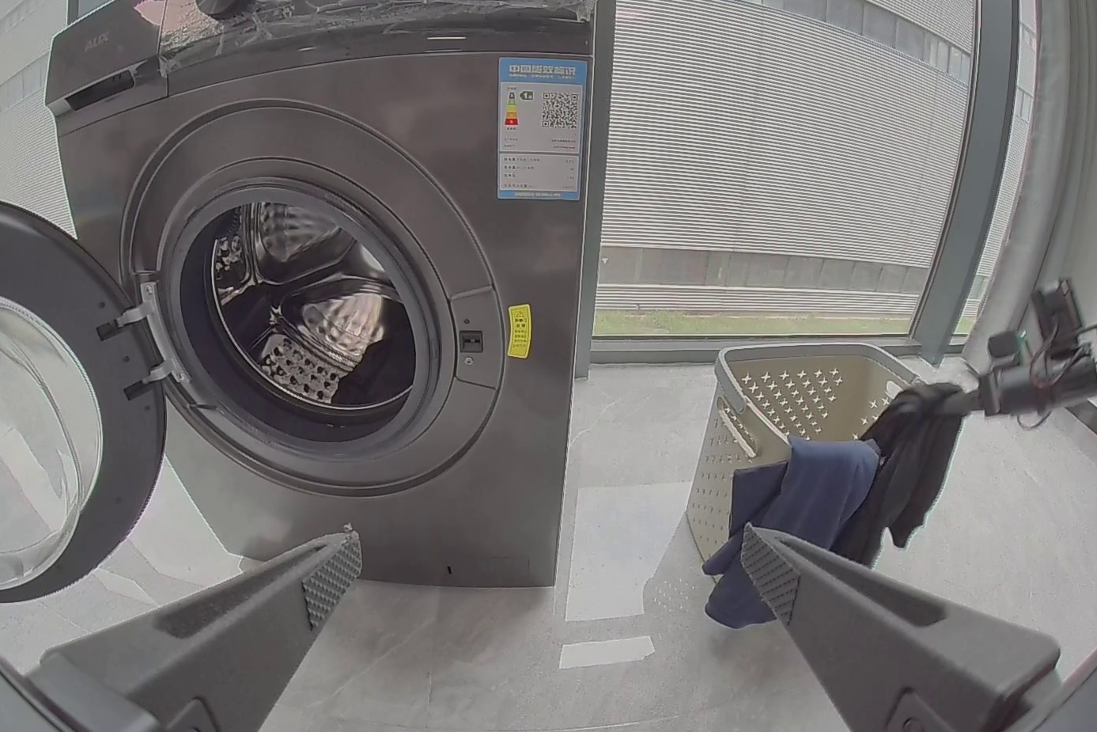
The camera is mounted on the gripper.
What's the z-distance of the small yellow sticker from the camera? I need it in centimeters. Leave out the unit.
37.9
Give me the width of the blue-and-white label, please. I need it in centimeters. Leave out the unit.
6.7
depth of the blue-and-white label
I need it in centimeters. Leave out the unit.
29.8
